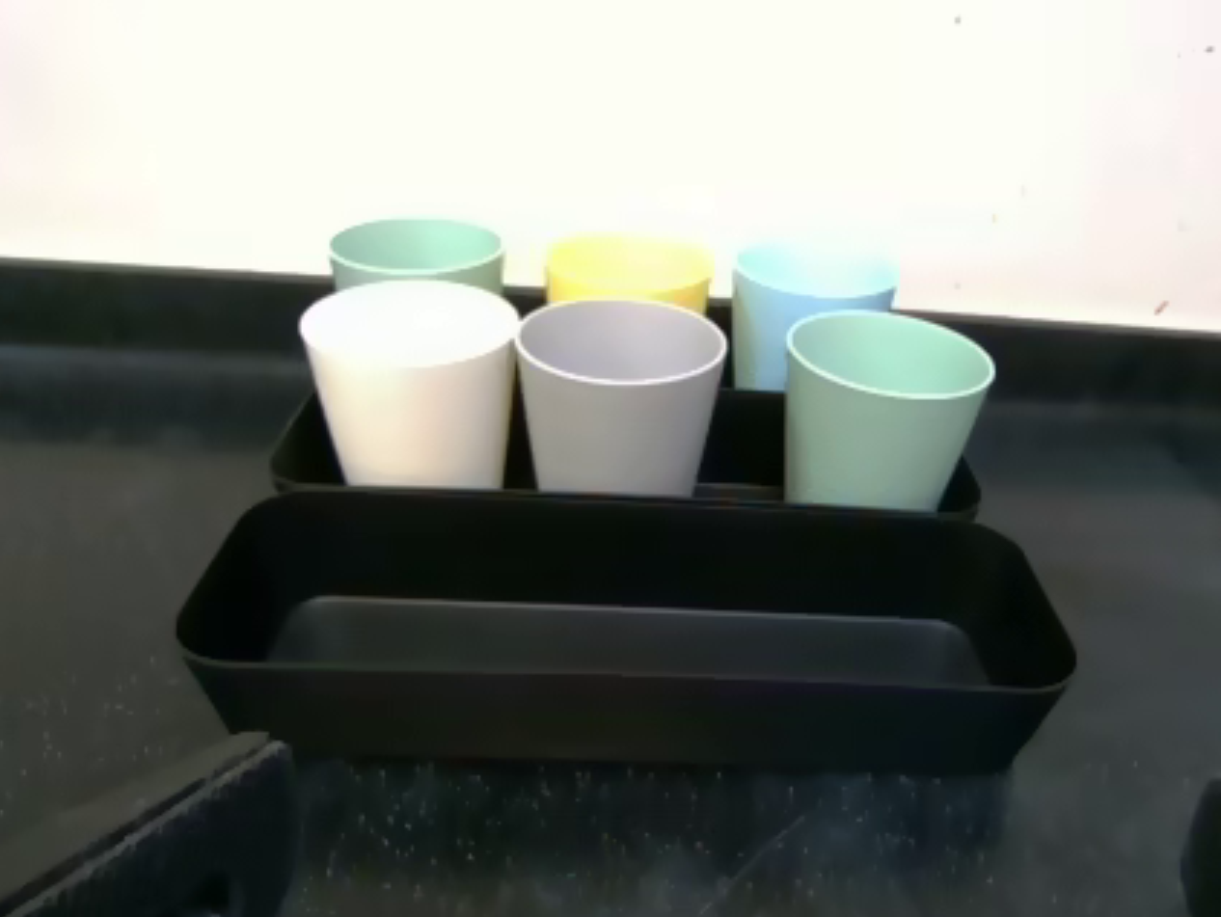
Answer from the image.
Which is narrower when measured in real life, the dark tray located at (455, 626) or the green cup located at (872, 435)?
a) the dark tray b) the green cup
b
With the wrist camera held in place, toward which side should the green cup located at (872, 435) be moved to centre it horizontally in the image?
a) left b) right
a
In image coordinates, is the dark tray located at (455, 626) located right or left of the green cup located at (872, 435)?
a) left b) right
a
